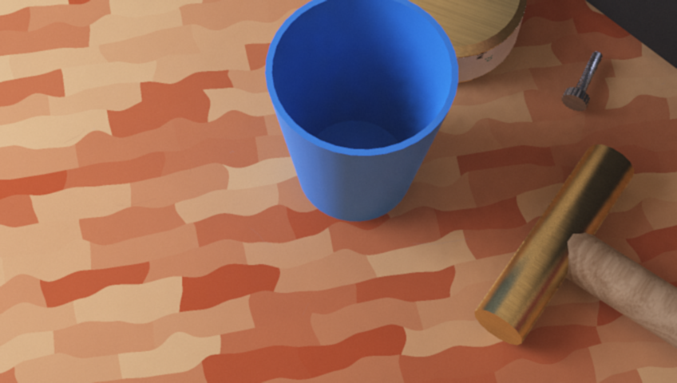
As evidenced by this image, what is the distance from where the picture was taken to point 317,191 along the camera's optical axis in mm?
537

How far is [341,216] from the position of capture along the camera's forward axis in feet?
1.835

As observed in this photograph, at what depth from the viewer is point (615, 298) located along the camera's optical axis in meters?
0.530

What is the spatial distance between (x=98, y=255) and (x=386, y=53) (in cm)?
17.7

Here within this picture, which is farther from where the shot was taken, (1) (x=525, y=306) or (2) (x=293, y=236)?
(2) (x=293, y=236)

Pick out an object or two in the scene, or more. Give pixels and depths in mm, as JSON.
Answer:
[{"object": "hammer", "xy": [579, 258], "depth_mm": 532}]

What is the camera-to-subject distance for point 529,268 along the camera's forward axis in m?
0.527

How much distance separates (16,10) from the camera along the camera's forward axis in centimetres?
61.5

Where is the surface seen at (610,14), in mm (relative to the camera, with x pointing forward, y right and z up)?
(608, 151, 98)

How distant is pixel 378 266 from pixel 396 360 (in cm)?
4.9

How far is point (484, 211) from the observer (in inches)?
22.37

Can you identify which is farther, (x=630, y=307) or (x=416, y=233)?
(x=416, y=233)

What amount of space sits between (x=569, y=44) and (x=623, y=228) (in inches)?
4.46

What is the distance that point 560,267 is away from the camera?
1.741 feet

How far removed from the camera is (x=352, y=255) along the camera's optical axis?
0.557 metres

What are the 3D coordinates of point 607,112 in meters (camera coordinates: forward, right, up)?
(0.594, 0.146, 0.043)

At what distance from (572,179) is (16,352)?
0.947ft

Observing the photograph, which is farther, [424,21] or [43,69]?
[43,69]
